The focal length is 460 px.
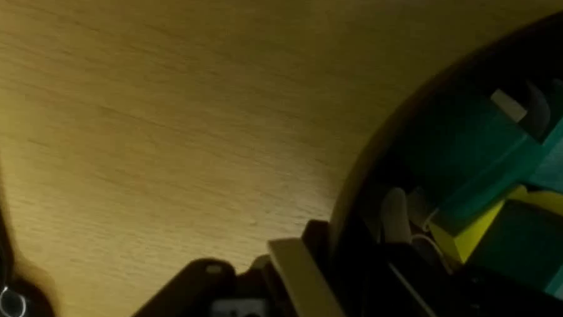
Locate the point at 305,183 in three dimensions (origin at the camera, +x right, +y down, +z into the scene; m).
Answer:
(0.011, 0.011, 0.206)

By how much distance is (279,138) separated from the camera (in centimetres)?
19.8

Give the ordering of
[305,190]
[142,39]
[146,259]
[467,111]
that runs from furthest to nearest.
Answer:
1. [146,259]
2. [305,190]
3. [142,39]
4. [467,111]

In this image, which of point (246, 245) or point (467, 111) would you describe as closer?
point (467, 111)

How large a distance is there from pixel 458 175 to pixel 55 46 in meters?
0.165

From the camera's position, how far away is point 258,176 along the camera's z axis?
20.6cm

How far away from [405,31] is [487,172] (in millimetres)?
60

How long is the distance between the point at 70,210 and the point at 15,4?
96mm

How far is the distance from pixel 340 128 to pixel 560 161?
78 mm

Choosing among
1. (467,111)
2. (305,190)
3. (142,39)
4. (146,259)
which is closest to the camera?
(467,111)

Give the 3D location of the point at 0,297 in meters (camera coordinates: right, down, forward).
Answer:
(-0.152, 0.075, 0.234)

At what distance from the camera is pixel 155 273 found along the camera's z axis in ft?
0.763

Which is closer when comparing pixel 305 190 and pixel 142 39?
pixel 142 39

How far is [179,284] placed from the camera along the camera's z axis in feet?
0.361

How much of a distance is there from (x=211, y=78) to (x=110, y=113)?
0.049 meters

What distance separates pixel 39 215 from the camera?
22.1cm

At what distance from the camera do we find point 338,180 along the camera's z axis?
205 mm

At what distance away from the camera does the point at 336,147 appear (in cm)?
19.8

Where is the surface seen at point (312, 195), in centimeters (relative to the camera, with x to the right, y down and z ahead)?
(1.4, 1.7, 20.8)

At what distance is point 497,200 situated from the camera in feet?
0.552

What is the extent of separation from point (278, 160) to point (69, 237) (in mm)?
117

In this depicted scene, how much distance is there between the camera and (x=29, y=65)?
0.190 meters

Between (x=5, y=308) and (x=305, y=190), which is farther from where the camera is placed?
(x=5, y=308)
